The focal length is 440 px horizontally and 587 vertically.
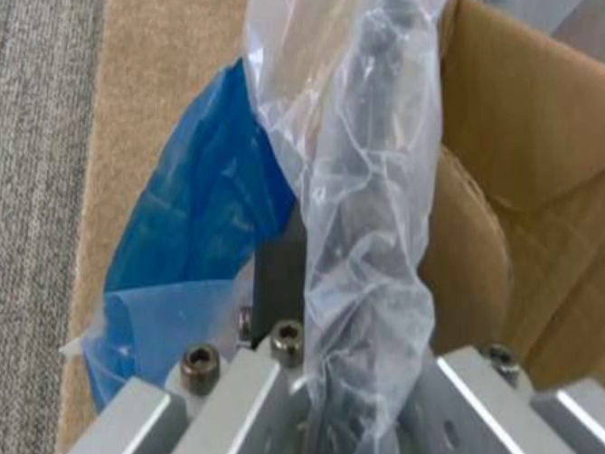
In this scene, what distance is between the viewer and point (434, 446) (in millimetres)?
92

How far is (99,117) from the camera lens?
42.3 cm

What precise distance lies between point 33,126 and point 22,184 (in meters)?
0.047

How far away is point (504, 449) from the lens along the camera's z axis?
0.072 metres

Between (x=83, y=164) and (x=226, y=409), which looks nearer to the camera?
(x=226, y=409)

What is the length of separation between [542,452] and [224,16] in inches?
19.04

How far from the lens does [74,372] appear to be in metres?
0.350

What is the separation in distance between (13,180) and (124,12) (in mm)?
177

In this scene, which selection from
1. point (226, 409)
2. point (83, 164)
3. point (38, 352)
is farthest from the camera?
point (83, 164)

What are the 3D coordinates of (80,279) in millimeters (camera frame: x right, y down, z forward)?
(-193, 35, 371)

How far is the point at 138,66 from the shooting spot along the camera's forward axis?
449mm

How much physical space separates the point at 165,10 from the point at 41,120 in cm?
15.8

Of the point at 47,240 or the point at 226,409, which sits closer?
the point at 226,409

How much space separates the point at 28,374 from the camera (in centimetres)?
34.9

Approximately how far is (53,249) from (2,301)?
0.052 metres

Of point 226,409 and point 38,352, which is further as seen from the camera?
point 38,352

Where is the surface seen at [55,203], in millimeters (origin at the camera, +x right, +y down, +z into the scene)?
(-229, -17, 394)

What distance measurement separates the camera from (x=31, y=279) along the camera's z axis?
1.215 ft

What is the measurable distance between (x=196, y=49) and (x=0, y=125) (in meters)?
0.200

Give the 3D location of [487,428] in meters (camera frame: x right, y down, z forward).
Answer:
(0.031, 0.025, 0.075)

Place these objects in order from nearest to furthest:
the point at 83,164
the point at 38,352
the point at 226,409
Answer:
the point at 226,409 < the point at 38,352 < the point at 83,164

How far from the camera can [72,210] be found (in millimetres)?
395

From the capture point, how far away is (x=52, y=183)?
399mm
